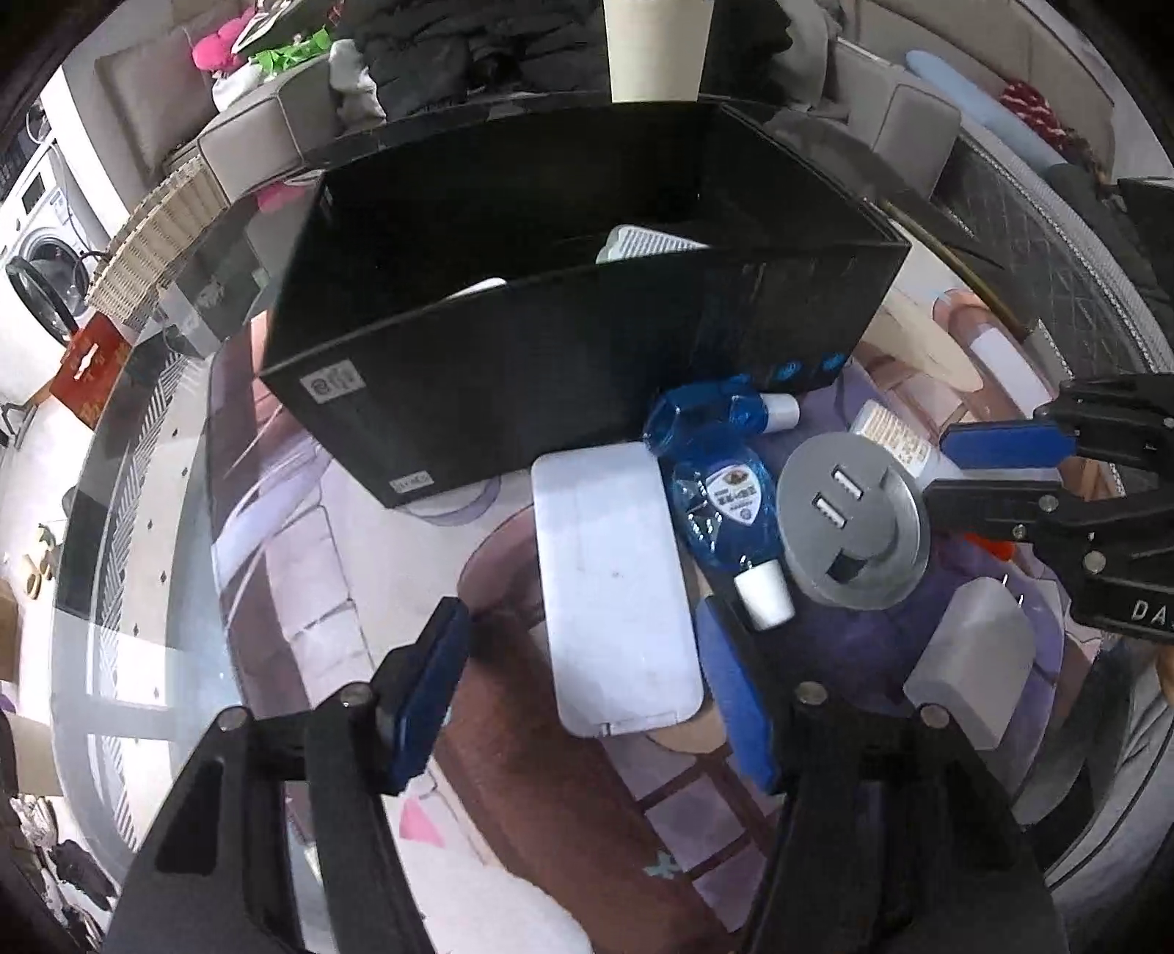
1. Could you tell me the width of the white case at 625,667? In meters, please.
0.040 meters
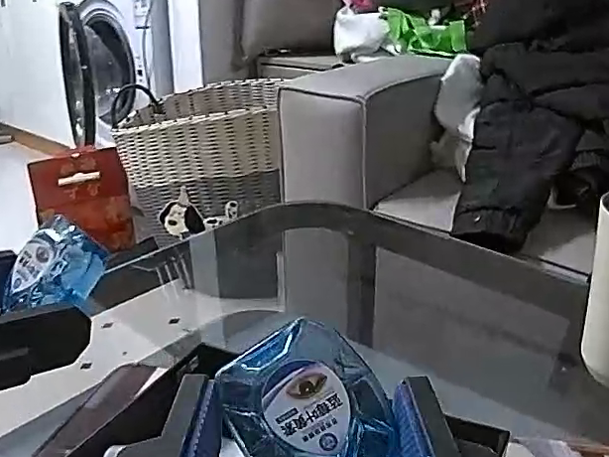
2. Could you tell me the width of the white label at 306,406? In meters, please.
0.017 meters
